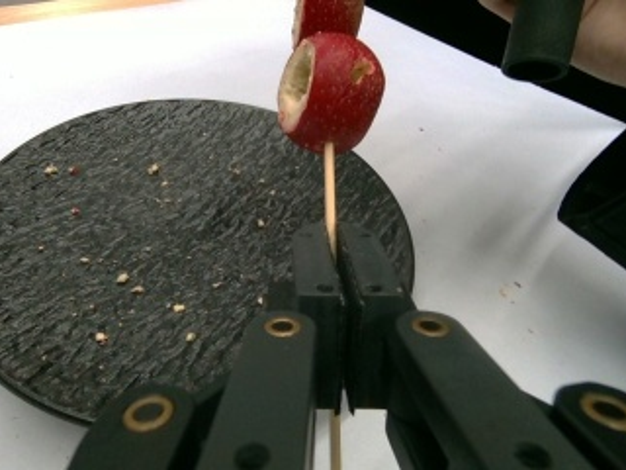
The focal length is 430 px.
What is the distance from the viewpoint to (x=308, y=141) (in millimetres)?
108

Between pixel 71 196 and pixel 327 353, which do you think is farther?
pixel 71 196

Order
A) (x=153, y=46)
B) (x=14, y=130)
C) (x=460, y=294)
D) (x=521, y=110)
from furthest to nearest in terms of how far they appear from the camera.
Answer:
(x=521, y=110) > (x=153, y=46) > (x=14, y=130) > (x=460, y=294)

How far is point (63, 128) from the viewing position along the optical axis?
0.23m

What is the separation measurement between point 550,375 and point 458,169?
0.16 m

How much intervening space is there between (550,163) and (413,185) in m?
0.13

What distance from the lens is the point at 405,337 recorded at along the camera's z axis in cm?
6.9

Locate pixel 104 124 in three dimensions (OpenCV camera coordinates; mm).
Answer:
(-122, -65, 240)

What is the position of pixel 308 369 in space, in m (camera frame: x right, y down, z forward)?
(-0.001, 0.019, 0.061)

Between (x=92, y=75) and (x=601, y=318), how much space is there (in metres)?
0.37

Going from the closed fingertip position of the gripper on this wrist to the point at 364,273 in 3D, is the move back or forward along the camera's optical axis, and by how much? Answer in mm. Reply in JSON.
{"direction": "back", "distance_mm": 30}

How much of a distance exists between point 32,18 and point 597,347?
0.48 meters

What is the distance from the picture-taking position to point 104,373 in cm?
14.6

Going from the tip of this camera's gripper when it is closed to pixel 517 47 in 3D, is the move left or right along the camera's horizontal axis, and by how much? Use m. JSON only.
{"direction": "right", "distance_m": 0.075}

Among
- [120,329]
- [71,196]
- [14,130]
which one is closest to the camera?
[120,329]

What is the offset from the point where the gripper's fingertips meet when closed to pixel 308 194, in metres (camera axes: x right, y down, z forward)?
(-0.006, -0.030, 0.128)

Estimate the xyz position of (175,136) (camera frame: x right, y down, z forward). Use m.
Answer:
(-0.084, -0.060, 0.252)

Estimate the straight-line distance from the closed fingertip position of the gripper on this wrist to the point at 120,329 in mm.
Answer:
98

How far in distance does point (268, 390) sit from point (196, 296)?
135 mm

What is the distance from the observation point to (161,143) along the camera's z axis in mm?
246

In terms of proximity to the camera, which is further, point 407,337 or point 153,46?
point 153,46

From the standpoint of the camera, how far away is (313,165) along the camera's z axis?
256 millimetres

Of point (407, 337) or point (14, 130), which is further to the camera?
point (14, 130)

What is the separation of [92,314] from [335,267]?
0.12 m

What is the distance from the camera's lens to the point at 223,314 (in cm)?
18.0

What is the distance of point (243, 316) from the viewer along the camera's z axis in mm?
181

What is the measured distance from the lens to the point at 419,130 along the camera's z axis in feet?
1.12
